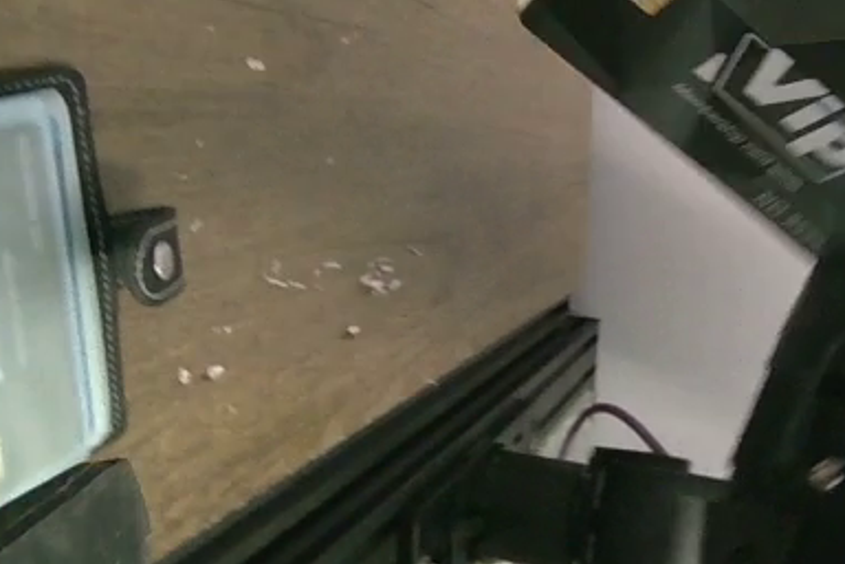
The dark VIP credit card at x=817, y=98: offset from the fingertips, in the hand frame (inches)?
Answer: right by 1.7 / up by 1.1 / forward by 2.2
